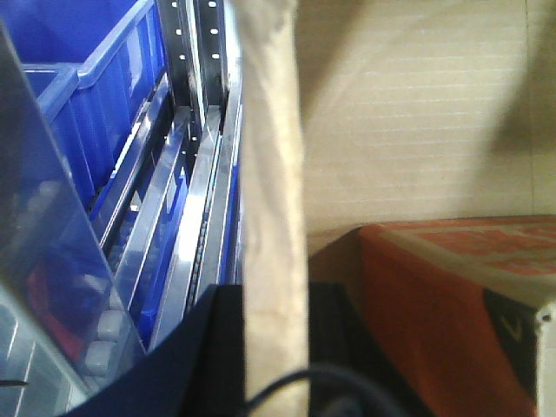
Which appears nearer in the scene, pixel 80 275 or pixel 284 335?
pixel 284 335

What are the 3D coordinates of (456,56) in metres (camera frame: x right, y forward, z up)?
(0.107, 0.246, 0.076)

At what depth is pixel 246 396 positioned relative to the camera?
0.235 feet

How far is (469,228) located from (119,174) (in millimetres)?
526

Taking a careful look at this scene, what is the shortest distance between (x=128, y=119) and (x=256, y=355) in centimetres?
72.2

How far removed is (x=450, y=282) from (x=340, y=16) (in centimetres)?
15.7

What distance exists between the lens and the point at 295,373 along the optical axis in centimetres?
7.1

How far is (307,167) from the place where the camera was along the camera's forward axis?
0.256 metres

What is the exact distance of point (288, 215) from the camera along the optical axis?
0.075m

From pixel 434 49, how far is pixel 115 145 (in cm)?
53.8

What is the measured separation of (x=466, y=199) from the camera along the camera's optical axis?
25.9 centimetres

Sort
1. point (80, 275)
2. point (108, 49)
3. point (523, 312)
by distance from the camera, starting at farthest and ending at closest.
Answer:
point (108, 49)
point (80, 275)
point (523, 312)

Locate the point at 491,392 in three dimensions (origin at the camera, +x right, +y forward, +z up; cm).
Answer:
(7.5, 14.6, -6.8)

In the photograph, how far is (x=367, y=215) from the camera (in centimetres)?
25.9

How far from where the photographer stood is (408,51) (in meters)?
0.244

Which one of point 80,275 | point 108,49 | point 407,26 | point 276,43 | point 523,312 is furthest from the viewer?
point 108,49

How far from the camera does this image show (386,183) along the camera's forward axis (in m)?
0.256

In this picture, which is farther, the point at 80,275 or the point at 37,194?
the point at 80,275

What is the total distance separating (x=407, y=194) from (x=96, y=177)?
0.488 meters

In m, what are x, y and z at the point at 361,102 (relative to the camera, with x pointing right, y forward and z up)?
(0.054, 0.249, 0.051)

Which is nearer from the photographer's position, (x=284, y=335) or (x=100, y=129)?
(x=284, y=335)

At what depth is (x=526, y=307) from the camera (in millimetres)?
119
